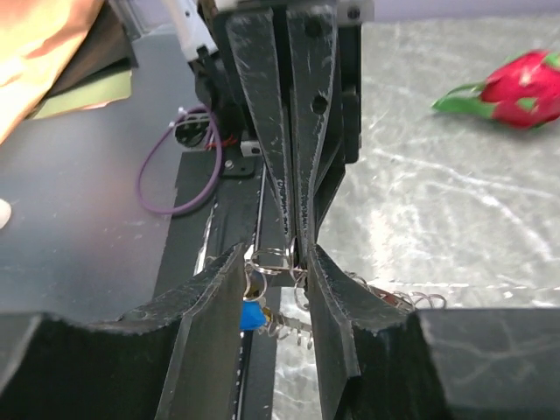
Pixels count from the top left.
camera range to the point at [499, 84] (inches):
17.7
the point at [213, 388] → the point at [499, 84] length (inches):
20.2
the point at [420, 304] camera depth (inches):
15.1
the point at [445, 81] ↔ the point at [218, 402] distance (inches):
23.2
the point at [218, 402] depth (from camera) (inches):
3.9
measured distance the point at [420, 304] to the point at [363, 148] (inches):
9.1
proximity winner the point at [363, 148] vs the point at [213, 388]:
point at [213, 388]
